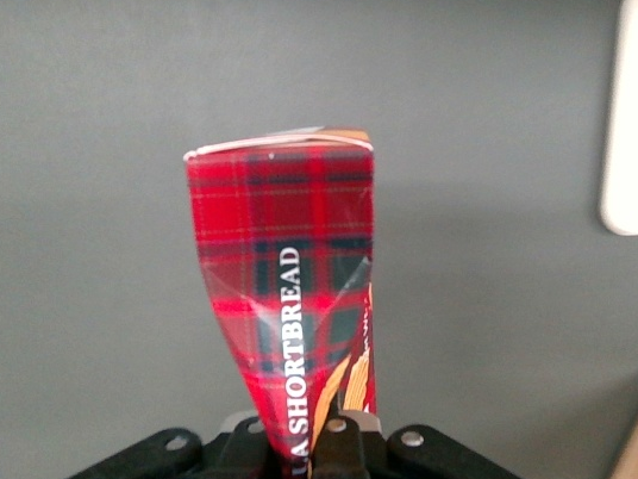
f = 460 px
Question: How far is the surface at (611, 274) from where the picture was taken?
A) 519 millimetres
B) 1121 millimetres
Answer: A)

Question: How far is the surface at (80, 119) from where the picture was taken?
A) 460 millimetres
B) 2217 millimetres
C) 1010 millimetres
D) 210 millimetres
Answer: A)

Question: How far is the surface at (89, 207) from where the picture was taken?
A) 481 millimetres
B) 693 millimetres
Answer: A)

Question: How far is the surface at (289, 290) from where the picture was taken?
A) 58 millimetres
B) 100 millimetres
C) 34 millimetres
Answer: B)

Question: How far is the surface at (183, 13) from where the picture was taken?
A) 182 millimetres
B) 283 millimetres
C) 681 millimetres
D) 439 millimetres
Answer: D)

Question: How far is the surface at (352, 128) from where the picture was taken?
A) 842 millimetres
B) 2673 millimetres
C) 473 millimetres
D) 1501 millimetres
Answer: C)

